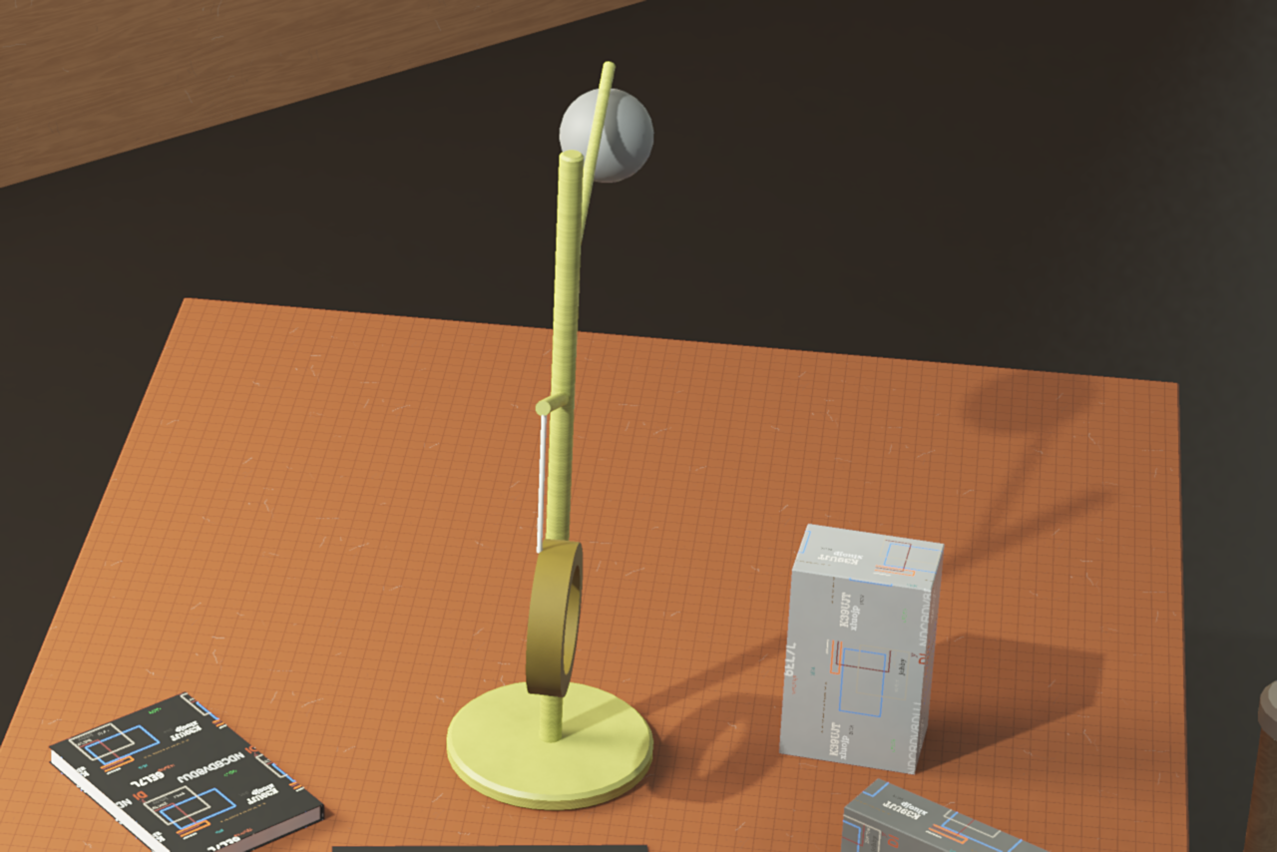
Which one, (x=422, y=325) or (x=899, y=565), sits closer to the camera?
(x=899, y=565)

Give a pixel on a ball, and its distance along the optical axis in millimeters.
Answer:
(617, 136), 2914 millimeters

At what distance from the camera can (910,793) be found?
115.13 inches

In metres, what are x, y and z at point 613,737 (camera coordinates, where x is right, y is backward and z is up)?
(-0.018, -3.013, -0.226)

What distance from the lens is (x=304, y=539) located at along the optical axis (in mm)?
3253

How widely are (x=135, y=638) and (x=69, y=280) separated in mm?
1948

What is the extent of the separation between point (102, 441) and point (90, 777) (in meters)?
1.784

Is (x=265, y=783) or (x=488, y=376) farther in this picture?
(x=488, y=376)

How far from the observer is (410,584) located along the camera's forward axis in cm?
320.4

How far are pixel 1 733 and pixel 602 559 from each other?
1153mm

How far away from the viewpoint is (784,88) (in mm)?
5557

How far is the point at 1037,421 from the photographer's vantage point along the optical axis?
3.458 meters

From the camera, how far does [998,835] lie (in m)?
2.885

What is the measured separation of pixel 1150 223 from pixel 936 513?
2.007 m

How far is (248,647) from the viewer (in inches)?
122.80

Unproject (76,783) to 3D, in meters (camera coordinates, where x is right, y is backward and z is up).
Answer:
(-0.401, -2.959, -0.255)

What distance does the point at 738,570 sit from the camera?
324.1 cm
